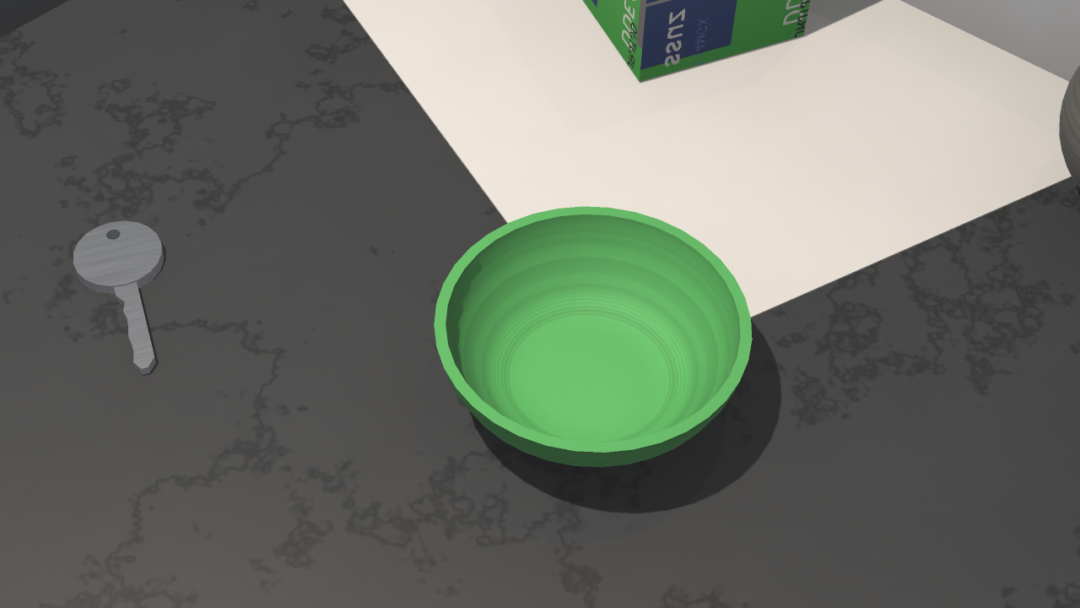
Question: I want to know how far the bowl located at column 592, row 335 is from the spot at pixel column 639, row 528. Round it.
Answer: About 6 cm, straight-line.

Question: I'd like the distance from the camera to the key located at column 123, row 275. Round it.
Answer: It's 45 cm away.

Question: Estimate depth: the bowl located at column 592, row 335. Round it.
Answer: 44 cm or so.

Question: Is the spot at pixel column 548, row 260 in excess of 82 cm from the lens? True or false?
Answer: False.

